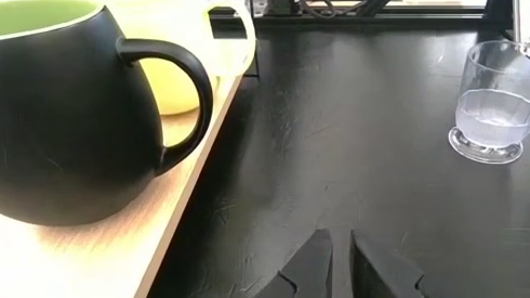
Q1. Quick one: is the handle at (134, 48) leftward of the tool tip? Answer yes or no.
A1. Yes

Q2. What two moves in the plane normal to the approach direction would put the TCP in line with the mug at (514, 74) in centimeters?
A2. Right: 15.0 centimeters / up: 4.6 centimeters

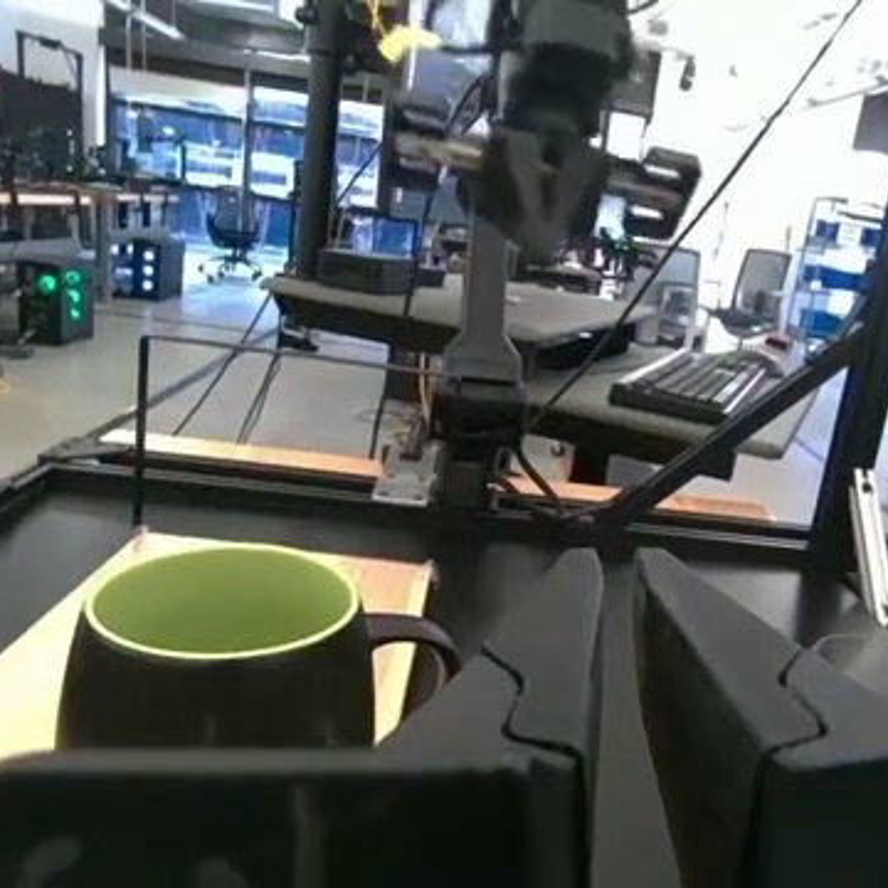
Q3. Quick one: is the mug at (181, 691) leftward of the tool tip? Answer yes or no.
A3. Yes

